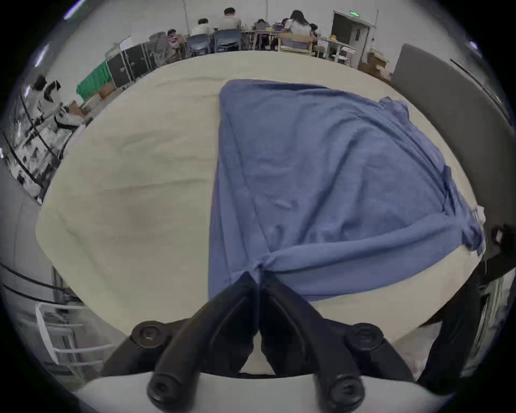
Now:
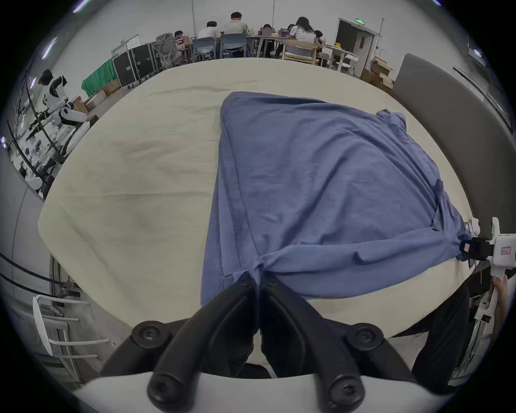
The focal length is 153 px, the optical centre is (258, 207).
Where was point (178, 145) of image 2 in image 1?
[174, 133]
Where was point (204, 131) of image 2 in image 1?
[203, 118]
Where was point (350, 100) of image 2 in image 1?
[351, 88]
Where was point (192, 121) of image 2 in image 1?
[190, 109]
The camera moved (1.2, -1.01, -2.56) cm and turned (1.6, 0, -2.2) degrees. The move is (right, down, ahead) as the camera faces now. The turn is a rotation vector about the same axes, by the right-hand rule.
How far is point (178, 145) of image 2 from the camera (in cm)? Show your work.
Same point in image 1: (174, 133)
Lens distortion: too large to triangulate
Estimated depth: about 25.1 cm
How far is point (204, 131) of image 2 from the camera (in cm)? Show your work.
Same point in image 1: (203, 118)
Lens distortion: too large to triangulate
Estimated depth: about 26.7 cm
